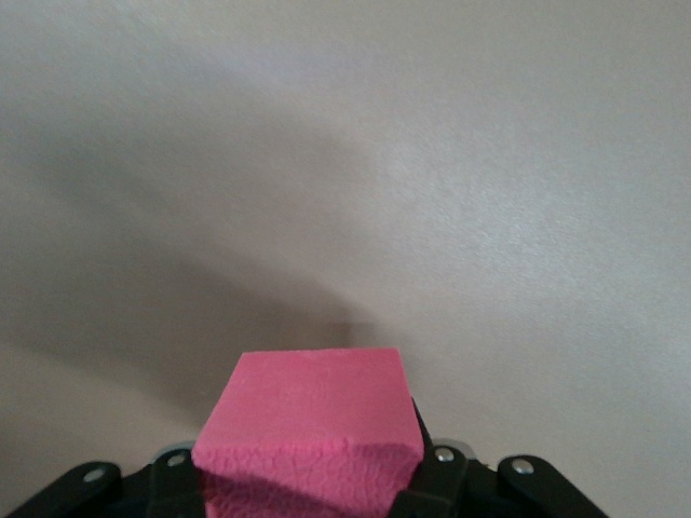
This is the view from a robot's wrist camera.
> Can you see whether point (73, 292) or point (329, 439) is farther from the camera? Answer in a sentence.
Comparing point (73, 292) with point (329, 439), the object at greater depth is point (73, 292).
> Which is farther from the spot the photo was taken from, point (238, 489) or point (611, 192)? Answer in a sentence.
Of point (238, 489) and point (611, 192), the one farther from the camera is point (611, 192).
> How far is point (73, 292) away from point (329, 439)? Answer in a sentence.
The estimated distance from point (329, 439) to point (73, 292) is 14.0 cm.
> camera to point (600, 46) distance pls
Answer in a sentence.
In camera coordinates, point (600, 46) has a depth of 16.8 cm.
> How far away from the viewer does point (625, 380) sit? Answer in a sentence.
Point (625, 380) sits 20.1 cm from the camera.
> Range to point (493, 230)? Answer in a sentence.
The depth of point (493, 230) is 18.2 cm.
